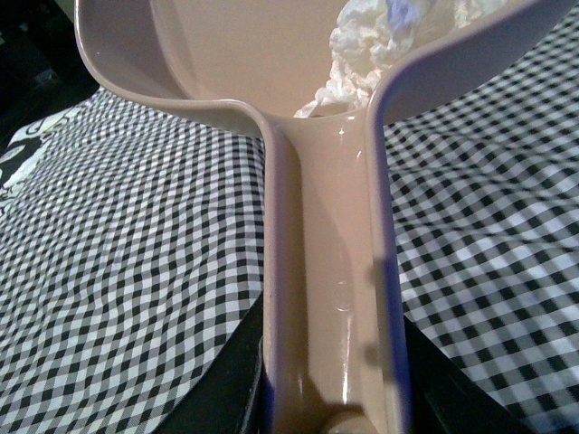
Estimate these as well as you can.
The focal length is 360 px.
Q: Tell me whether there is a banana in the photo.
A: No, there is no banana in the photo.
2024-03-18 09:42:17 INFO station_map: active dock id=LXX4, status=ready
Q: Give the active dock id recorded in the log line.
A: LXX4
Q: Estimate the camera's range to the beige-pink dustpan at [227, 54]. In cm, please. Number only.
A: 19.5
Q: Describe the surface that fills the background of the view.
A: It is a rumpled cloth with a black and white checked pattern.
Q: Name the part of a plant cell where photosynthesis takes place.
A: Photosynthesis takes place in the chloroplasts.
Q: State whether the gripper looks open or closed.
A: The gripper appears to be closed on a handle, though its fingers are only partly in view.
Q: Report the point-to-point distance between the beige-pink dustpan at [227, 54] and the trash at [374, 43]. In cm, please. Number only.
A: 9.4
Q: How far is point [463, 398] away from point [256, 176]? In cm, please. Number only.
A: 44.3
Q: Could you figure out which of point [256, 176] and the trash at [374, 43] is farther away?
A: point [256, 176]
